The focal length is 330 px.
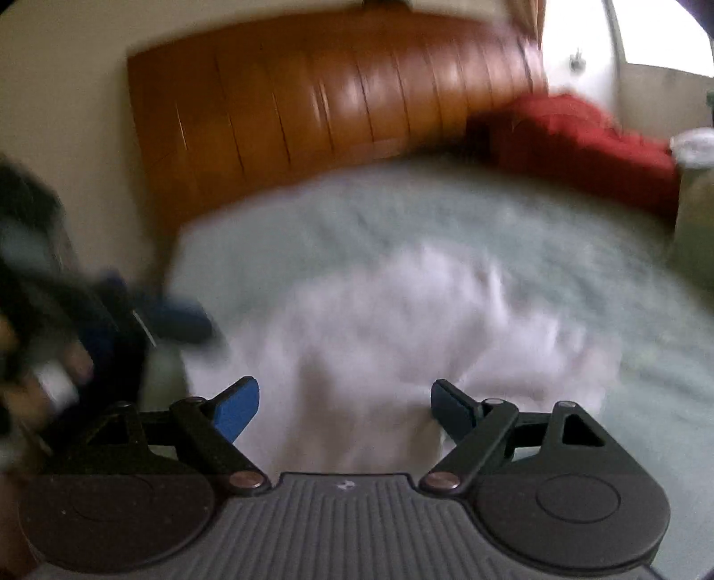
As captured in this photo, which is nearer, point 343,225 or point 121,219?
point 343,225

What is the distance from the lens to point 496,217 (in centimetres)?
48.5

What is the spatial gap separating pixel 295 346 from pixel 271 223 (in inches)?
16.51

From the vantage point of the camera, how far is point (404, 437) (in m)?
0.171

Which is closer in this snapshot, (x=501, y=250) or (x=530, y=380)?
(x=530, y=380)

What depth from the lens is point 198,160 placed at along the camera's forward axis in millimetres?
735

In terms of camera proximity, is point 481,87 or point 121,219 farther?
point 481,87

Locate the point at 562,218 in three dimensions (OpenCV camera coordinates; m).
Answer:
(0.357, -0.145, 0.451)

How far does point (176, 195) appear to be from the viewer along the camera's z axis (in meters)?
0.749

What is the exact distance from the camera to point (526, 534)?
3.8cm

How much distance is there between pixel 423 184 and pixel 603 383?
1.937ft

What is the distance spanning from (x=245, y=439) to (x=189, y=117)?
0.820 meters

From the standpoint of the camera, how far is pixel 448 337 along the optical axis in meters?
0.233

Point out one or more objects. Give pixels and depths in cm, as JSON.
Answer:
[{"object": "wooden headboard", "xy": [335, 98], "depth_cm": 79.2}]

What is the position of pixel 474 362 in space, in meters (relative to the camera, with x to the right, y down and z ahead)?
(0.084, 0.037, 0.205)

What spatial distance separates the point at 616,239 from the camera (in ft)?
1.219

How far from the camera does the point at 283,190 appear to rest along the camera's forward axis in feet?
2.776

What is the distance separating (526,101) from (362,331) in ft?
2.687
